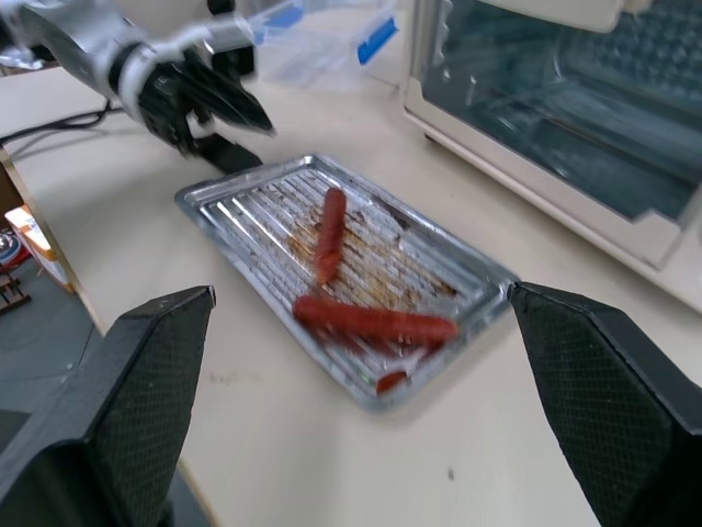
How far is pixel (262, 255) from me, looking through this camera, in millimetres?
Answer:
The depth is 295 mm.
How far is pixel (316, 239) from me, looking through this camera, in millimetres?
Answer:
The depth is 306 mm.
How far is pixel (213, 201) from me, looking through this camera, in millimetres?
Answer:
The depth is 337 mm.
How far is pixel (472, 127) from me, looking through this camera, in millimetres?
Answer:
The depth is 355 mm.
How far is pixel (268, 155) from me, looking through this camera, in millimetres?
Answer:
The depth is 404 mm.
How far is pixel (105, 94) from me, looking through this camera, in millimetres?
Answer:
The depth is 333 mm.
